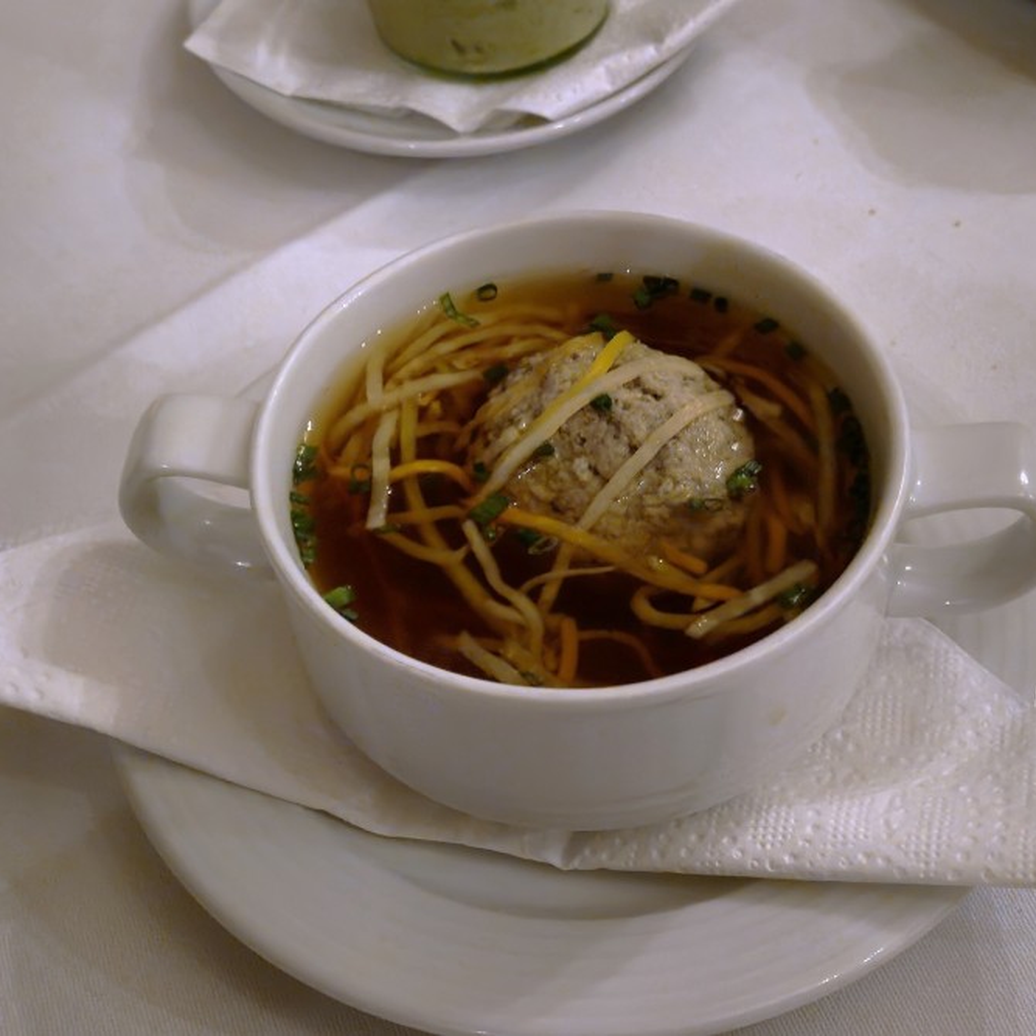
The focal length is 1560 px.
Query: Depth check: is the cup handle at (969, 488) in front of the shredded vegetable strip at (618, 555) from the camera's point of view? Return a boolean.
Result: True
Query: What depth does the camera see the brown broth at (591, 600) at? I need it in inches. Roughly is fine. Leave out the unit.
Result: 11
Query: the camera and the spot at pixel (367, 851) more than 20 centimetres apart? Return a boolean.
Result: True
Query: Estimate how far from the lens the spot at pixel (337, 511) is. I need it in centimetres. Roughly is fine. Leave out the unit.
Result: 29
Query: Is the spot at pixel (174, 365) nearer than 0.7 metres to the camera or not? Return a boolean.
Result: True
